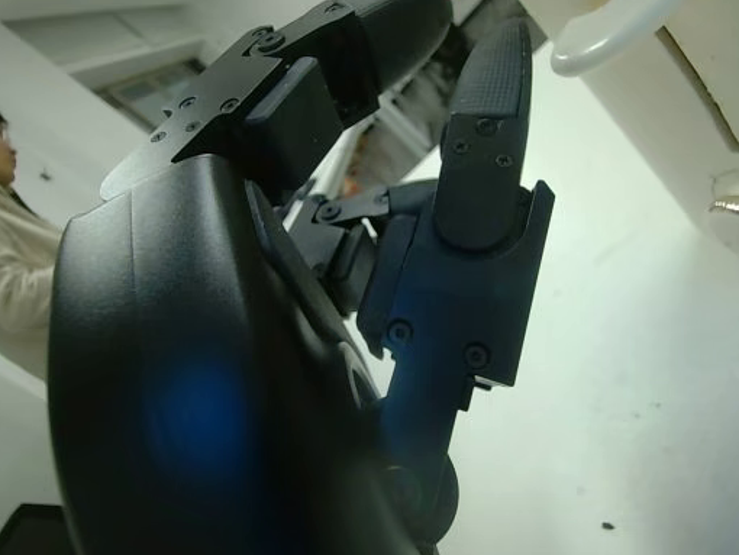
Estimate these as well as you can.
I'd like the distance from the camera to point x=565, y=310. Answer: 24.1 cm.
I'd like the distance from the camera to point x=538, y=478. Answer: 19.4 cm.
I'd like the distance from the camera to point x=704, y=365. Answer: 16.8 cm.
